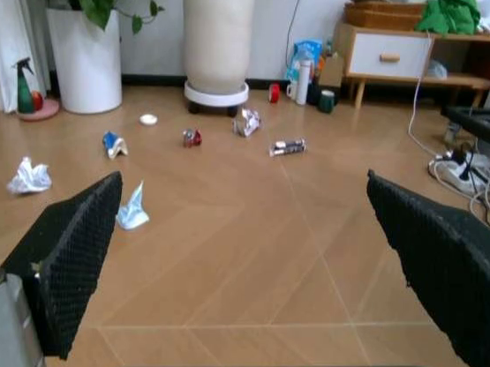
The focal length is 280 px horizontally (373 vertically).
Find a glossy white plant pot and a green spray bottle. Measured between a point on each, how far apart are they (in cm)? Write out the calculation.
Glossy white plant pot: at (86, 50), depth ≈ 148.3 cm
Green spray bottle: at (25, 97), depth ≈ 148.6 cm
Gap in the image plane ≈ 37.3 cm
Depth gap = 148.6 - 148.3 = 0.3 cm
Distance = √(gap in the image plane² + depth gap²) = √(37.3² + 0.3²) = 37.3 cm
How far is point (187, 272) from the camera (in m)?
0.780
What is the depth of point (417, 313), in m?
0.706
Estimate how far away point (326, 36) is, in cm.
200.1
